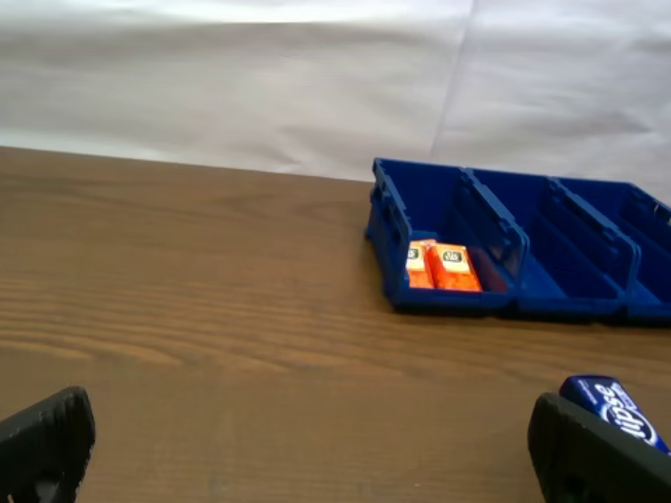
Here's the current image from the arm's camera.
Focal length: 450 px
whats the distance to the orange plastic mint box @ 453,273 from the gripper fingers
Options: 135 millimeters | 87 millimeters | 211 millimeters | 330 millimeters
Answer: 330 millimeters
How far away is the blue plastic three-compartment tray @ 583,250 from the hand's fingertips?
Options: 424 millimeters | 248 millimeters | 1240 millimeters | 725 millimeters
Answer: 424 millimeters
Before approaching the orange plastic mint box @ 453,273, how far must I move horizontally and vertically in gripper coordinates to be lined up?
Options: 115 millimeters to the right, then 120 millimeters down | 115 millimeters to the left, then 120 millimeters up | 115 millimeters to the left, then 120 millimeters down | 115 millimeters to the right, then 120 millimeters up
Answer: 115 millimeters to the right, then 120 millimeters down
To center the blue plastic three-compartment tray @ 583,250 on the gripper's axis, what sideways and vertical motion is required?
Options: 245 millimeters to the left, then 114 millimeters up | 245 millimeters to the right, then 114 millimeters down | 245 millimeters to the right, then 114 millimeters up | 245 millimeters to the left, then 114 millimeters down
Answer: 245 millimeters to the right, then 114 millimeters down
